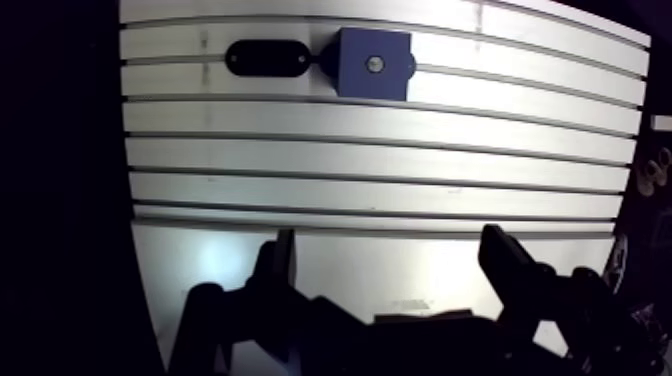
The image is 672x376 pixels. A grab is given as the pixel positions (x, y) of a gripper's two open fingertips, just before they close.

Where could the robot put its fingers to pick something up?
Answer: [[374, 25], [374, 101]]

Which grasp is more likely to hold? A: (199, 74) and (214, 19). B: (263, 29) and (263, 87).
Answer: B

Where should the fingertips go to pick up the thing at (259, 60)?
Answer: [[265, 29], [268, 86]]

